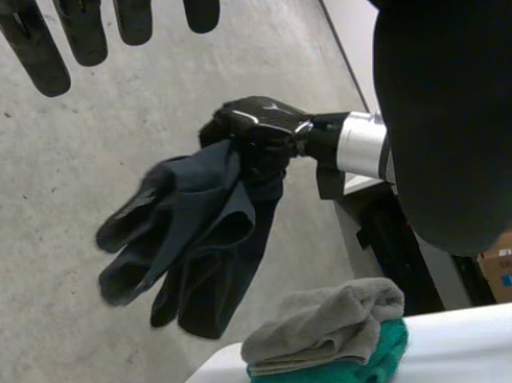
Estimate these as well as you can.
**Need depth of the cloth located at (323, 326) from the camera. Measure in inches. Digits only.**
21.7

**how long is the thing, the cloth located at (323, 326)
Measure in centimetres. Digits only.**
21.9

